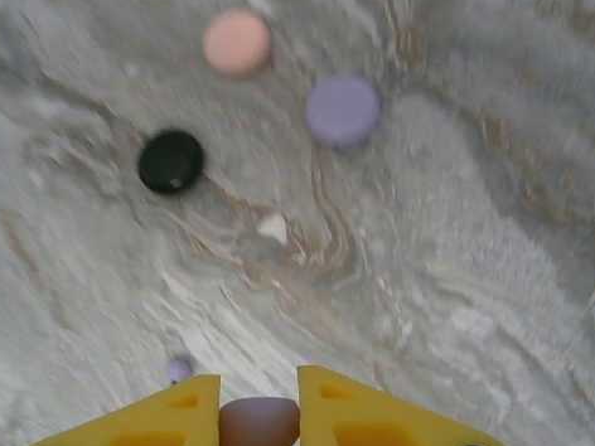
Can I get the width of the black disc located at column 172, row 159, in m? Roughly 0.048m.
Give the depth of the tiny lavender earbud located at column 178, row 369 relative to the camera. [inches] Roughly 12.6in.
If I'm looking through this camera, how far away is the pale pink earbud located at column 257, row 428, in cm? Roughly 9.3cm.
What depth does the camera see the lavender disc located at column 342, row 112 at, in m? Roughly 0.319m.
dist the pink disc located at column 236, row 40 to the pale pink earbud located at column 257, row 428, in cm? Roughly 31.0cm.
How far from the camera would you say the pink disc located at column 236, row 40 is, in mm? Roughly 355mm.
